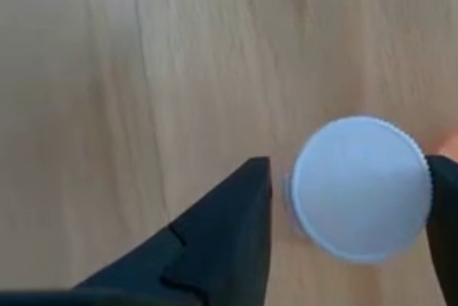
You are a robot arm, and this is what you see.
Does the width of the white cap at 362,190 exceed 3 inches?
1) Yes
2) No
2
